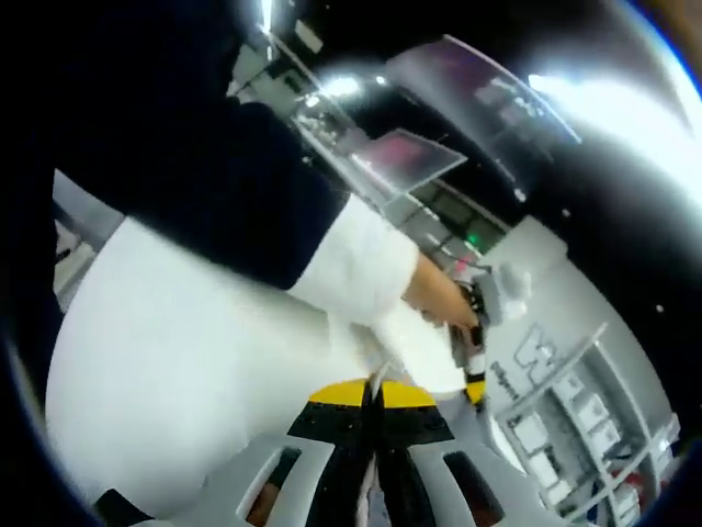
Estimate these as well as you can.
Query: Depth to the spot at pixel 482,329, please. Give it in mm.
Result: 250 mm
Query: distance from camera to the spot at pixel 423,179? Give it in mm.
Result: 477 mm
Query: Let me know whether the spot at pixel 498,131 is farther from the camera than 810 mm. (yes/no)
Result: no
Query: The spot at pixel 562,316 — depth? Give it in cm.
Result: 192.7 cm
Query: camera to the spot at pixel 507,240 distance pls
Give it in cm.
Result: 251.1 cm
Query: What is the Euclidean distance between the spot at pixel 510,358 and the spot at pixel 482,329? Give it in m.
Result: 2.525 m
